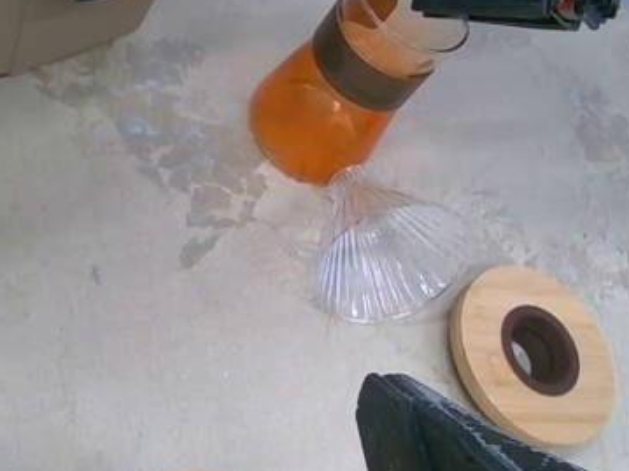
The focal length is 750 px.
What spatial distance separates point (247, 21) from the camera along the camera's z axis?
555 mm

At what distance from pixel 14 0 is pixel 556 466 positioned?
34.9cm

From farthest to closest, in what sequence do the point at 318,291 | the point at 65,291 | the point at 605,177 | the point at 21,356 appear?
the point at 605,177
the point at 318,291
the point at 65,291
the point at 21,356

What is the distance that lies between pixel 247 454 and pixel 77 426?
9.4cm

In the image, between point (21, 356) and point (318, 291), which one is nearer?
point (21, 356)

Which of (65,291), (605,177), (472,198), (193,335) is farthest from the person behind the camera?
(605,177)

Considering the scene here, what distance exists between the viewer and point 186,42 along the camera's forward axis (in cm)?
51.7

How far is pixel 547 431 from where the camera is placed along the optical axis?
0.48m

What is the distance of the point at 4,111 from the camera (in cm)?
42.2

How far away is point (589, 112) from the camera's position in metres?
0.71

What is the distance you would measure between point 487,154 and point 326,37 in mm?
218

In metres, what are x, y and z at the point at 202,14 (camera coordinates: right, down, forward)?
(-0.081, -0.157, 0.536)

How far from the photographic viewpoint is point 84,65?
0.47 m

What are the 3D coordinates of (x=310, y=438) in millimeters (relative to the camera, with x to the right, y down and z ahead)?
(-3, 114, 424)

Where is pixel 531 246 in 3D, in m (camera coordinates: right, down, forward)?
(0.156, 0.008, 0.589)

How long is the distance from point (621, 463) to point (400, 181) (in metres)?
0.24

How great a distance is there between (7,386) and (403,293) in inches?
10.30

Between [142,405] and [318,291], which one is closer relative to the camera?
[142,405]

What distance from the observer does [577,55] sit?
74.3 cm

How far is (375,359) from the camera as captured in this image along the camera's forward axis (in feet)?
1.55

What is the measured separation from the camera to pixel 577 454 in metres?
0.52

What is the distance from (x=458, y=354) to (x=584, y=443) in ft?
0.39

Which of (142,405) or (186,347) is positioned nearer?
(142,405)
